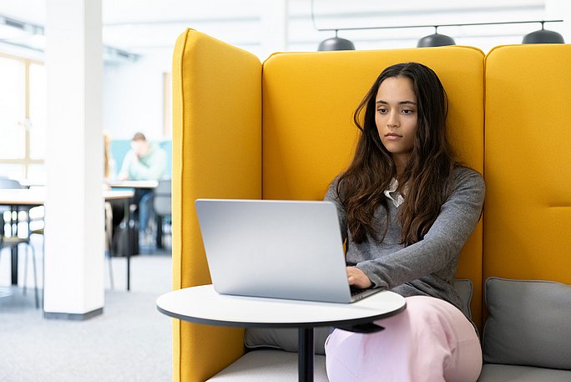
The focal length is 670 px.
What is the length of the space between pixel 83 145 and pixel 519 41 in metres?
8.75

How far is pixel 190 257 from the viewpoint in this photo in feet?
5.91

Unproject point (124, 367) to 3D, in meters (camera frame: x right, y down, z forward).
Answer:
(-0.76, 0.84, 3.18)

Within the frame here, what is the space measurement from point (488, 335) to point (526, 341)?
4.3 inches

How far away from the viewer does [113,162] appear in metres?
9.04

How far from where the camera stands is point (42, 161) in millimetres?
10875

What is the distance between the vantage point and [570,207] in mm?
1954

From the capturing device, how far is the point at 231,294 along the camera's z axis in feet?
4.70

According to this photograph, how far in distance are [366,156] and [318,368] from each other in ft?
2.08

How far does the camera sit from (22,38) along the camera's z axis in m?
9.78

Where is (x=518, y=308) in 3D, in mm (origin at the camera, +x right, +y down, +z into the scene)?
(648, 327, 1854)

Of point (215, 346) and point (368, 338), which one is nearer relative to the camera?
point (368, 338)

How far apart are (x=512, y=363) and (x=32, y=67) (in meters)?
10.2

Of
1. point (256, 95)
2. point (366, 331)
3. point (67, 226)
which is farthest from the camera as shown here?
point (67, 226)

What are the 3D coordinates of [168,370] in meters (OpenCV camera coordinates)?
(-0.55, 0.84, 3.12)

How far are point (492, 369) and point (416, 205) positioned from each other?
48cm

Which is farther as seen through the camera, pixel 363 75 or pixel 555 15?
pixel 555 15

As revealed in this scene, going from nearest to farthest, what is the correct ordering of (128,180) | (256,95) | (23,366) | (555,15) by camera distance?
(256,95) → (23,366) → (555,15) → (128,180)

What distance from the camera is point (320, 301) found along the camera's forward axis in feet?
4.34

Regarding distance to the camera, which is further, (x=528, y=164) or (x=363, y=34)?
(x=363, y=34)

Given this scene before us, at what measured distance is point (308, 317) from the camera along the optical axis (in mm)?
1192

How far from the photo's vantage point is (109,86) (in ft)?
40.0

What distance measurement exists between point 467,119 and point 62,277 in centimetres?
298
